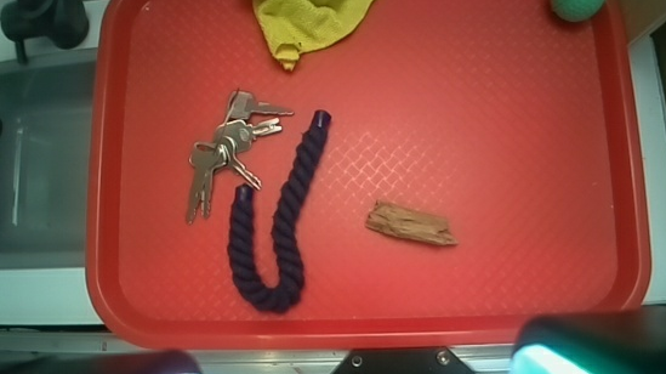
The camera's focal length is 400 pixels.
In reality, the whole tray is 23.8 centimeters wide.
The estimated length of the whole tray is 39.7 centimeters.
